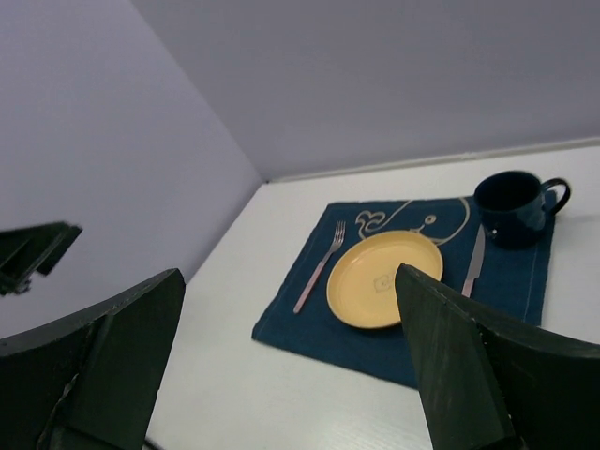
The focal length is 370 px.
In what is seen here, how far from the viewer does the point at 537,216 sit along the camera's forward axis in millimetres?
511

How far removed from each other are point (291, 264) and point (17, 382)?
730 millimetres

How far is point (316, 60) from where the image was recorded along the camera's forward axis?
2.545 feet

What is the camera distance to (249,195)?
1.143 m

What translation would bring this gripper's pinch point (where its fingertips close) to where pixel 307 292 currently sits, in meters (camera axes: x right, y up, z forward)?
(0.015, -0.102, 0.550)

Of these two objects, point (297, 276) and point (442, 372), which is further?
point (297, 276)

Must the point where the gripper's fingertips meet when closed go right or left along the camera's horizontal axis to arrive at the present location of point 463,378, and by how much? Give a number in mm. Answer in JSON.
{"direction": "right", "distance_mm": 44}

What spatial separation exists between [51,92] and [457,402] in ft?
3.013

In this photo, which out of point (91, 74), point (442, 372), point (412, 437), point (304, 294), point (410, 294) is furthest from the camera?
point (91, 74)

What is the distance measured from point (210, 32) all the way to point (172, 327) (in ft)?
2.877

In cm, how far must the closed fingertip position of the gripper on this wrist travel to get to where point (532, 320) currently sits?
43.8

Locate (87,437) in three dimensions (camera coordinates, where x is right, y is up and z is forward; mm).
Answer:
(-49, -48, 83)

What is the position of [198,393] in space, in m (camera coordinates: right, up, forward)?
(-0.186, -0.297, 0.661)

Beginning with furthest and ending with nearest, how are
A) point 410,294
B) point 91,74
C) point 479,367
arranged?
point 91,74 → point 410,294 → point 479,367

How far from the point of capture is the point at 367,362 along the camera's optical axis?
0.538m

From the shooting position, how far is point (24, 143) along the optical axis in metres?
0.719

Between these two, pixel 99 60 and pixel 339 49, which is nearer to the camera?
pixel 339 49

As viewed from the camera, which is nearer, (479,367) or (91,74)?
(479,367)

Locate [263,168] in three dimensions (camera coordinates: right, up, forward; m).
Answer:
(-0.117, 0.183, 1.141)

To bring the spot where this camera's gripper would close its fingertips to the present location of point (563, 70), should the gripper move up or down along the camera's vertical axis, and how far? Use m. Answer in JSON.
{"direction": "up", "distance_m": 0.269}

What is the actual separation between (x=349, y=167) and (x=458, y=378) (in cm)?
90.2

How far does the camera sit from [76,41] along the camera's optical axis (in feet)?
2.578

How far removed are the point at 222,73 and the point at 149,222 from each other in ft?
1.356

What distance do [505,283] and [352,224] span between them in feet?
1.084

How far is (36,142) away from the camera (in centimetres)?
73.3

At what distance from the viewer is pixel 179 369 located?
0.730m

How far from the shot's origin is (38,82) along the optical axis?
0.736 meters
